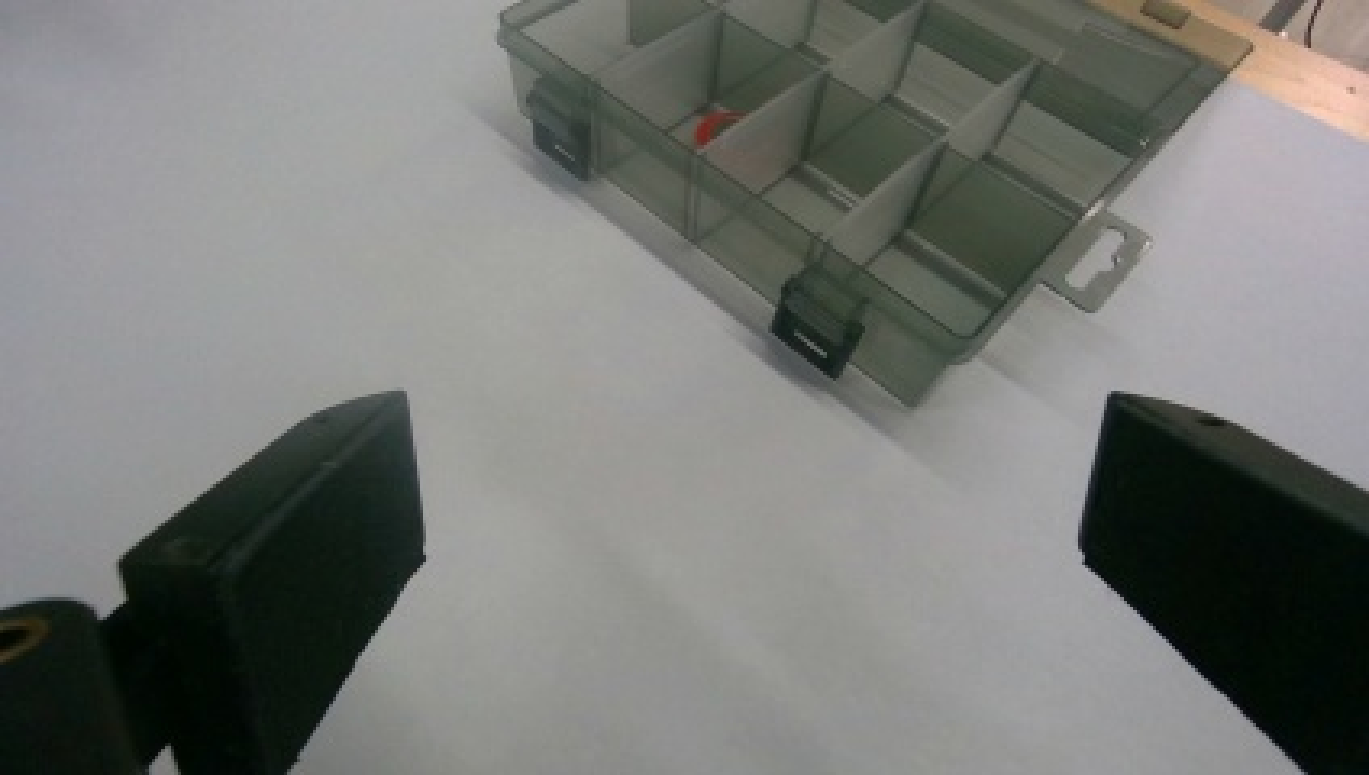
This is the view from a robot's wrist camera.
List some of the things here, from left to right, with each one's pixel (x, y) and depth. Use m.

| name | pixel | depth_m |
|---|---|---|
| small red object | [711, 124] | 0.271 |
| transparent plastic compartment box | [895, 179] | 0.212 |

